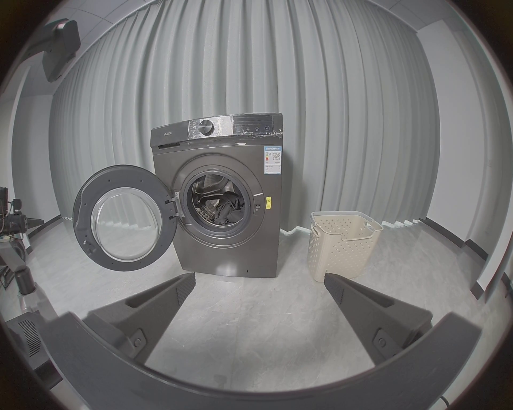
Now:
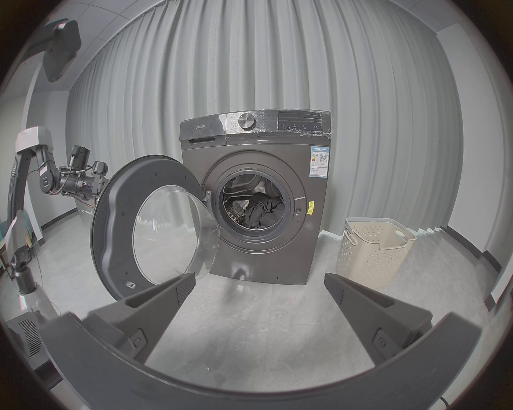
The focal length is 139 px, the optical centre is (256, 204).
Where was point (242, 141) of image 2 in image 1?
[203, 145]
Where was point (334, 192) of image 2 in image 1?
[305, 189]
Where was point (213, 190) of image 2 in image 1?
[181, 191]
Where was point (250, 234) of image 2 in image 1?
[218, 230]
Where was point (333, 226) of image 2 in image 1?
[305, 221]
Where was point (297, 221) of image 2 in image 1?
[258, 216]
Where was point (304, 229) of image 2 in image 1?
[265, 223]
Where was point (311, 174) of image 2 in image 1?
[266, 172]
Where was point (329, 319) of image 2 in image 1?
[298, 309]
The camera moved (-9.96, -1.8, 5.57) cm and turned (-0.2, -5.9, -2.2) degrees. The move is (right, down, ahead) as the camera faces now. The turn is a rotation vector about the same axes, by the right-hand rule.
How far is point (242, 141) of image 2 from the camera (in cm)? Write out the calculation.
Match in image 1: (203, 145)
Lens distortion: too large to triangulate
Estimated depth: about 46.8 cm
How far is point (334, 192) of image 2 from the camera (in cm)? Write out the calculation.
Match in image 1: (305, 189)
Lens distortion: too large to triangulate
Estimated depth: about 104.6 cm
